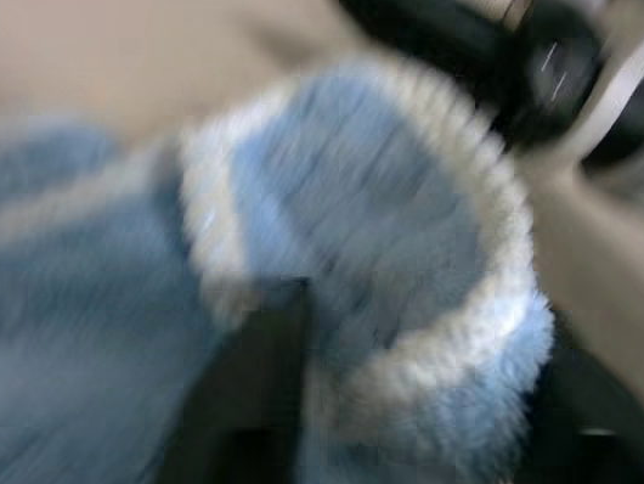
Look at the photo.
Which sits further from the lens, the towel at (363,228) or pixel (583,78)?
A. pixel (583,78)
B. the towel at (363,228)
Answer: A
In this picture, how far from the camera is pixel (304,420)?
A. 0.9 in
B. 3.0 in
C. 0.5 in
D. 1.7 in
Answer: B
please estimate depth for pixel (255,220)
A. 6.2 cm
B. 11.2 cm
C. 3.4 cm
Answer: B
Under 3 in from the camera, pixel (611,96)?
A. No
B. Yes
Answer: A
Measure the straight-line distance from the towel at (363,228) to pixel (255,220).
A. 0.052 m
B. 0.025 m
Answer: B
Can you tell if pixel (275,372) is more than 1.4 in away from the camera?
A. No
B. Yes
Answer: B
